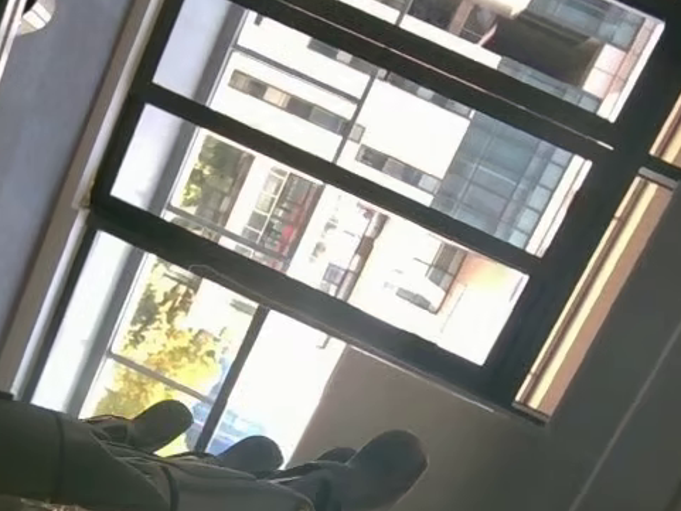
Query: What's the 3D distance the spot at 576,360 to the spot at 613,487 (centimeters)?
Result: 43.1 cm
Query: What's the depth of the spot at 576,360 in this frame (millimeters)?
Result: 2130 mm
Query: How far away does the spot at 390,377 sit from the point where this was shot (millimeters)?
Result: 2189 mm
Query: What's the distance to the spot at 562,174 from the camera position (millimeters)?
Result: 2136 mm
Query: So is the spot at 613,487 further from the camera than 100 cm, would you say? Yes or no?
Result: Yes
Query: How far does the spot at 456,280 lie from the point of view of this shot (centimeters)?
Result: 218.6 cm
